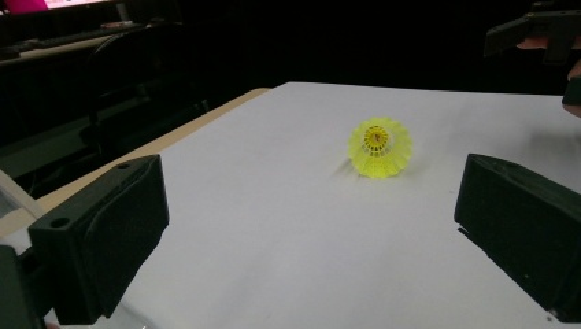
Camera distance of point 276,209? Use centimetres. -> 29.0 centimetres
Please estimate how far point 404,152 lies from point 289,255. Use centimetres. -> 16.5 centimetres
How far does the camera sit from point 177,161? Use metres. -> 0.402 metres
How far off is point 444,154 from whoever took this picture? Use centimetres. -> 33.9 centimetres
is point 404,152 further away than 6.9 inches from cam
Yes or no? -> Yes
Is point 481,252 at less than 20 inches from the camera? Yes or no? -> Yes
